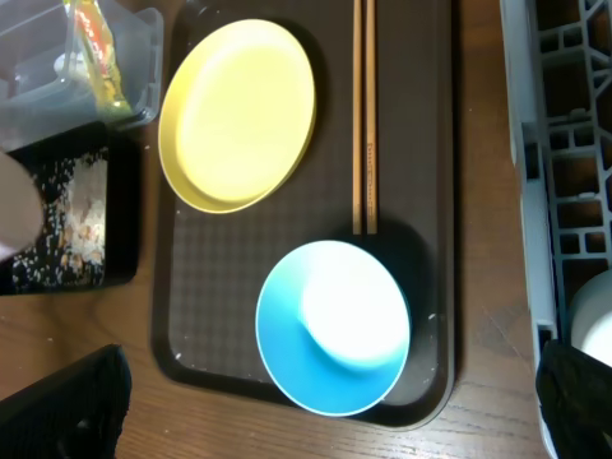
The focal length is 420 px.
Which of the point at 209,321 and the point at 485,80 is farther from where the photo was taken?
the point at 209,321

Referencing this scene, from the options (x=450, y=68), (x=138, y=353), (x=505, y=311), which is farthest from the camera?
(x=138, y=353)

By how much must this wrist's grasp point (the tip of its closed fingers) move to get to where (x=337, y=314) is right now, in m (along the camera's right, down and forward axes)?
(0.021, 0.033, 0.233)

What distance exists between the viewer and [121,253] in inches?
17.49

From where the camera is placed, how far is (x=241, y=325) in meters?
0.380

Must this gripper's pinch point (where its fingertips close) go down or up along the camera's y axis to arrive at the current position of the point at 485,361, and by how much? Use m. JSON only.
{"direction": "down", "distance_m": 0.056}

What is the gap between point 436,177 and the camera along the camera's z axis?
0.992ft

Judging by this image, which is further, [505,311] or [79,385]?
[505,311]

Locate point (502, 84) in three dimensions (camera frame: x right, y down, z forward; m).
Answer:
(0.140, -0.103, 0.286)

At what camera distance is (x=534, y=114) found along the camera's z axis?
0.188 metres

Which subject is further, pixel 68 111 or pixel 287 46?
pixel 68 111

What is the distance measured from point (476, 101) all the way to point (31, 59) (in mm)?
581

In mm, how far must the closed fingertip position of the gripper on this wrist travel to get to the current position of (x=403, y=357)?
195

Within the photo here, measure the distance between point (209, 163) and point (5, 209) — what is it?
185 millimetres

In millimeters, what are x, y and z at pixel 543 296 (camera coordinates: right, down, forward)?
(106, 30, 178)

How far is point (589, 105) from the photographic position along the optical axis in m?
0.248

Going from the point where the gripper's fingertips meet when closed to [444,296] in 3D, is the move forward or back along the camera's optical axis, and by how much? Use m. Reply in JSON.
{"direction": "forward", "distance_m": 0.197}

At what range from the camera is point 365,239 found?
326 millimetres

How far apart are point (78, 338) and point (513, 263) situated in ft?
1.564

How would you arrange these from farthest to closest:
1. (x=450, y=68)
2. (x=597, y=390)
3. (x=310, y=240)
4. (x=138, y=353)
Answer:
(x=138, y=353) → (x=310, y=240) → (x=450, y=68) → (x=597, y=390)

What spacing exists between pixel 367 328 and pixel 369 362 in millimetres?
26

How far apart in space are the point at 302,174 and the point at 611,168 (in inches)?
8.78

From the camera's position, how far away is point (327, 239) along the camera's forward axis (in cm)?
34.4

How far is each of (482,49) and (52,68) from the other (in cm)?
55.2

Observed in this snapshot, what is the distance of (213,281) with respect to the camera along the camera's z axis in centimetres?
40.2

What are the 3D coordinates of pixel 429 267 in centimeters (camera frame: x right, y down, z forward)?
(9.0, 2.7, 29.9)

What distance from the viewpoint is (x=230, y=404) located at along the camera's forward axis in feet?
1.246
